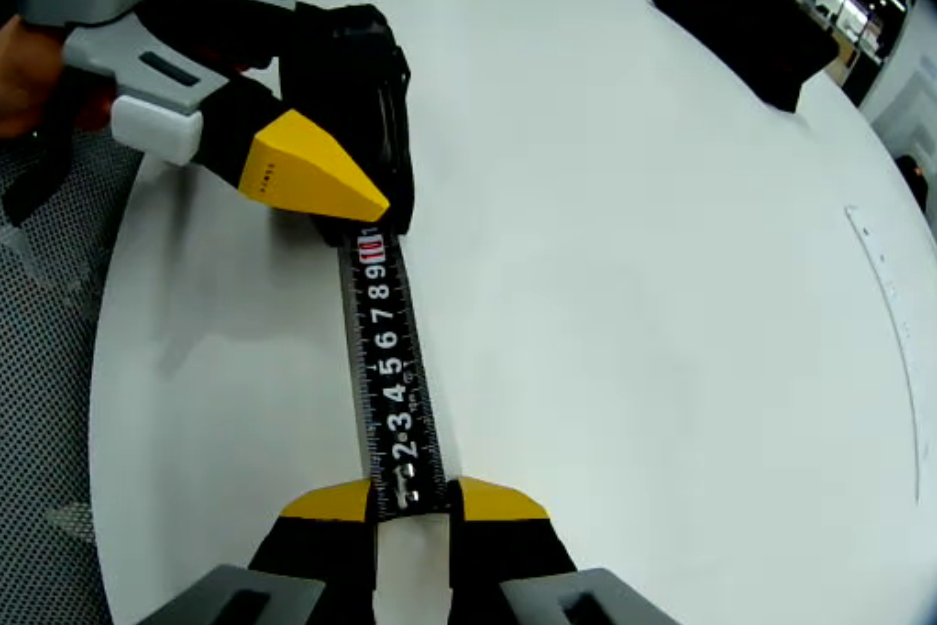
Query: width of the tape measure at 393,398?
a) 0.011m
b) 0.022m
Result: b
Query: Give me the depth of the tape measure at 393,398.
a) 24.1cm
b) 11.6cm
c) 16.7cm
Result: b
